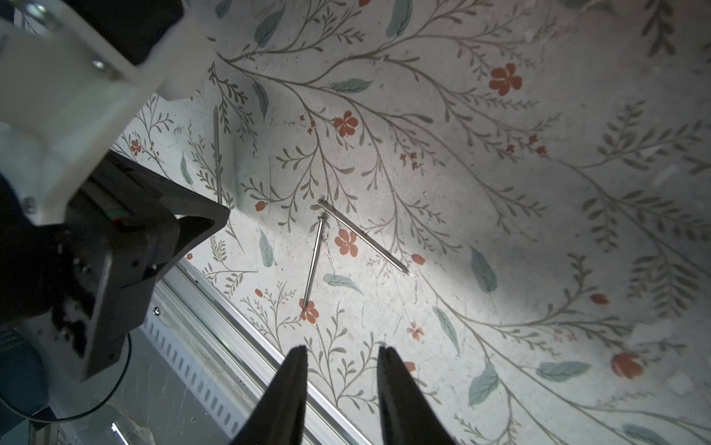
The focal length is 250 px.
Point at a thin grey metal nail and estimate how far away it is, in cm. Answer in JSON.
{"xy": [322, 203], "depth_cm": 17.5}
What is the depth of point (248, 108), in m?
0.194
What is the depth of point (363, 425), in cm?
19.0
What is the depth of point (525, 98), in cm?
12.5
